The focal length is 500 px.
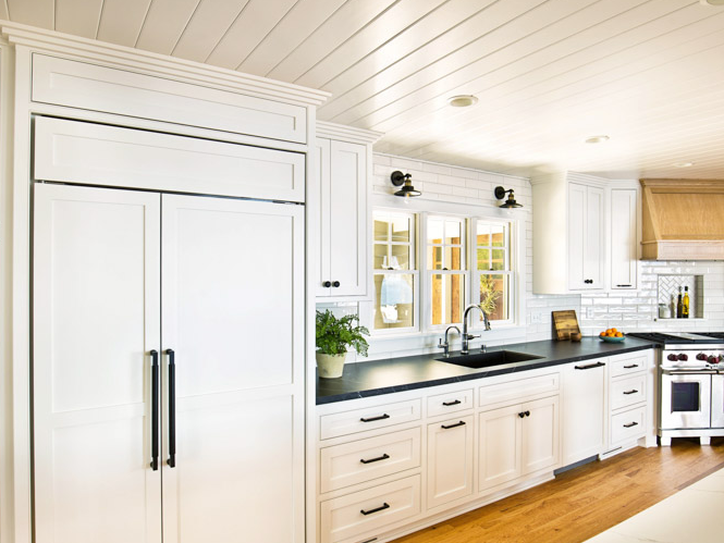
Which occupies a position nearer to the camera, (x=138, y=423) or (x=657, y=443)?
(x=138, y=423)

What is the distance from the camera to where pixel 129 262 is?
2016mm

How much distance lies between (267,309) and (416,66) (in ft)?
4.21

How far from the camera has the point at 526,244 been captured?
451cm

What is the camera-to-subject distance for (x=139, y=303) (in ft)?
6.69

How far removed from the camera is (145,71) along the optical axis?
2.07 metres

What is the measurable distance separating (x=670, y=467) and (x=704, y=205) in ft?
7.93

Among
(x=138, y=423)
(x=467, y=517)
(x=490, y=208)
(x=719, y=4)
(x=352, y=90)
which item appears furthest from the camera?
(x=490, y=208)

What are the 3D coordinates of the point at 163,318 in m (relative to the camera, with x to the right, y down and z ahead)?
(-0.83, 0.20, 2.08)

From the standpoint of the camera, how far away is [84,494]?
6.35 ft

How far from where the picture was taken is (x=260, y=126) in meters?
2.33

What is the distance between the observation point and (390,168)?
368 cm

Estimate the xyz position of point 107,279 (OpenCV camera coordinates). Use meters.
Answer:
(-1.01, 0.03, 1.98)

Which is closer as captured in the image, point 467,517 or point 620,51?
point 620,51

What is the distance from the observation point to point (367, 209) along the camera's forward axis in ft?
10.2

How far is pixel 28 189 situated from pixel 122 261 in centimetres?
41

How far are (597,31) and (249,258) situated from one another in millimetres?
1685

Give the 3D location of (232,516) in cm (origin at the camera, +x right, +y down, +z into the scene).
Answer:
(-58, 110, 223)

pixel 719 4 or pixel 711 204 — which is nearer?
pixel 719 4

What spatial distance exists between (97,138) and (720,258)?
16.9 ft

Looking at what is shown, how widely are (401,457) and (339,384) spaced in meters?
0.54

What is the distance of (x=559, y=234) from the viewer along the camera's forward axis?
434 centimetres

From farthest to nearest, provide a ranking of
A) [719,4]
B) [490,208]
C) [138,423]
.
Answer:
[490,208]
[138,423]
[719,4]
